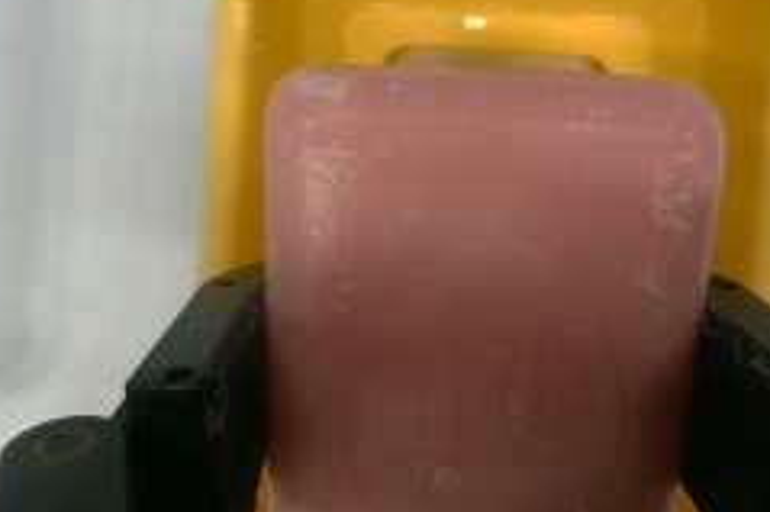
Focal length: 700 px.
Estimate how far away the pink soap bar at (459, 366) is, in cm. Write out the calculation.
Actual span: about 4.9 cm
Opposite edges: (273, 361), (691, 373)
Span in pixels = sqrt((691 - 273)^2 + (373 - 361)^2) = 418 px
Depth = focal length * actual span / span in pixels = 700 * 4.9 / 418 = 8.2 cm
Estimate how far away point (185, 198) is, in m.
0.149
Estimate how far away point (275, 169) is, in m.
0.078
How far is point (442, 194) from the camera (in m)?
0.075
